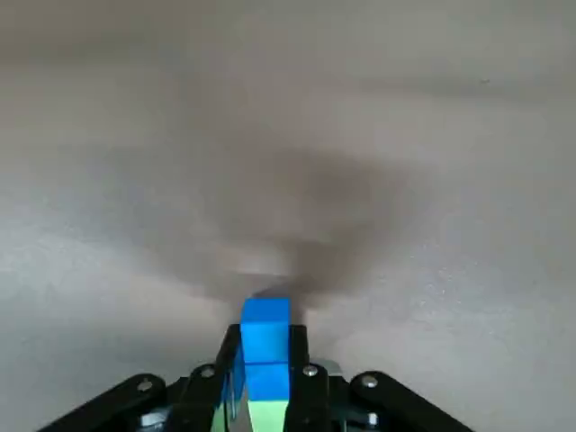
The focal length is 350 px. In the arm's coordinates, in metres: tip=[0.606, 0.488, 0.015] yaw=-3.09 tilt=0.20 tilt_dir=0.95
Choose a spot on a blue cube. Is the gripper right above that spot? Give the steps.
Blue cube: at (265, 337)
Where the gripper would land: (270, 339)
Error right in the image ≈ 0.002 m
Error up in the image ≈ 0.012 m
Image right, in the arm's axes = (cos(yaw), sin(yaw)) = (cos(-3.09), sin(-3.09)) = (-0.999, -0.052)
Image up, in the arm's axes = (-sin(yaw), cos(yaw)) = (0.052, -0.999)
Move = error right × image right + error up × image up = 0.002 × (-0.999, -0.052) + 0.012 × (0.052, -0.999) = (-0.001, -0.012) m
New position = tip + move = (0.606, 0.488) + (-0.001, -0.012) = (0.605, 0.476) m
Distance to move = √((-0.001)² + (-0.012)²) = 0.012 m
Lined up (within 0.02 m)? 0.012 < 0.02, so yes
